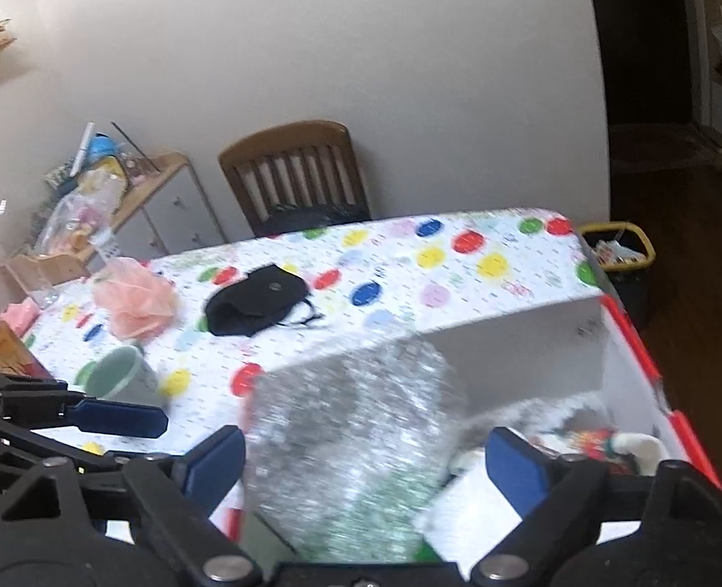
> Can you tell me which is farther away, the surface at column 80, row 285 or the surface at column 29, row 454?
the surface at column 80, row 285
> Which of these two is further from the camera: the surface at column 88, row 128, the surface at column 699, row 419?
the surface at column 88, row 128
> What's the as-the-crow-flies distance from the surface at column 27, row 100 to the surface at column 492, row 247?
141.1 cm
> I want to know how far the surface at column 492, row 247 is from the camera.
56.2 cm
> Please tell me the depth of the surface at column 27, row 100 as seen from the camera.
108.2 cm
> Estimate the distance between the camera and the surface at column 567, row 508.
7.4 cm
